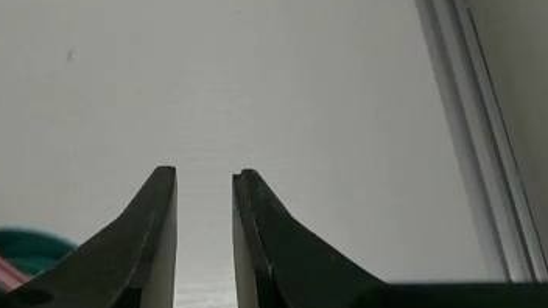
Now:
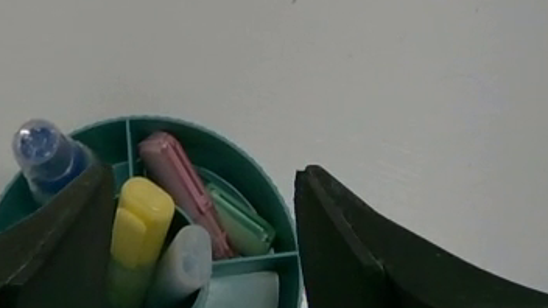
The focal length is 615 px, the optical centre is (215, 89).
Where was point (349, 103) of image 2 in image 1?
[152, 137]
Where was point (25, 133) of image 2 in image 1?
out of view
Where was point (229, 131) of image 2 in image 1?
[47, 206]
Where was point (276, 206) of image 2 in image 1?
hidden
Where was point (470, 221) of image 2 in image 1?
[292, 203]
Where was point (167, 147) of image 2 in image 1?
out of view
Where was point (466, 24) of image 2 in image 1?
[231, 27]
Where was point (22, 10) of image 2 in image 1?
out of view
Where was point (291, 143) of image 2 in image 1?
[111, 195]
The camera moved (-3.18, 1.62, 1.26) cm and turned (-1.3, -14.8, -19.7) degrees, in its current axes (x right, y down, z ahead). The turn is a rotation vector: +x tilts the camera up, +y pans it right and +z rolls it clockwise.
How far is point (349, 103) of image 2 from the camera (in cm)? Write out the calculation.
In image 1: (152, 137)
Lens distortion: small
Without the rotation = (152, 137) rotated by (1.3, 14.8, 19.7) degrees = (298, 126)
Disparity in x = 298 - 349 = -51 px
Pixels from centre = 298 - 215 = 83 px
Depth = (focal length * move right - pixels from centre * move ahead) / disparity = (615 * (-3.18) - 83 * 1.26) / (-51) = (-1955.7 - 104.58) / (-51) = -2060.28 / (-51) = 40.4 cm
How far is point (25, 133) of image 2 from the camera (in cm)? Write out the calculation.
In image 1: out of view, so can't triangulate
Estimated depth ≈ 23.0 cm
